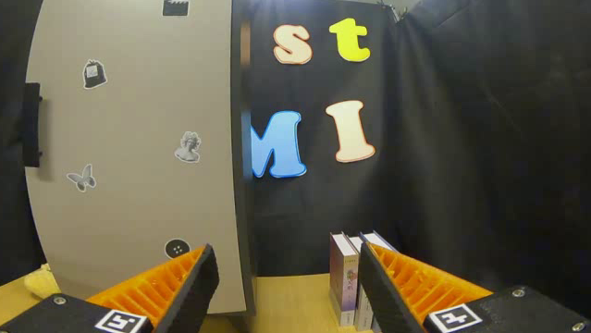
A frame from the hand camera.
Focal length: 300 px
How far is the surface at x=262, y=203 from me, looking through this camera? about 113.4 cm
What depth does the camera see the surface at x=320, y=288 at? about 79.0 cm
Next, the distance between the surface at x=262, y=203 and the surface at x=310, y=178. about 21.7 cm
